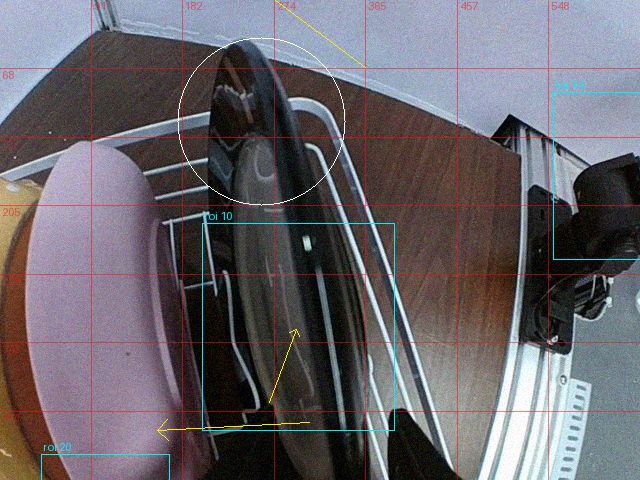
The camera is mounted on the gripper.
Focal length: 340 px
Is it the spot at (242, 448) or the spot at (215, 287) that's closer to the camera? spot at (242, 448)
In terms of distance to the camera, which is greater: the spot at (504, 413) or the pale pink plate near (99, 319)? spot at (504, 413)
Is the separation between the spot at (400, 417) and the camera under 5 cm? No
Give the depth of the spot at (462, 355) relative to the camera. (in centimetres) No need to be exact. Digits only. 27
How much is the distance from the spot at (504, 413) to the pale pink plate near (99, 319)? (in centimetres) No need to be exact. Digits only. 32
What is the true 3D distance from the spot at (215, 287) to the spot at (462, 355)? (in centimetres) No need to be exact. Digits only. 22
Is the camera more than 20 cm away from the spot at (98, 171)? No
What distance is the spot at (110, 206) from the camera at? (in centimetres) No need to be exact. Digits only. 9
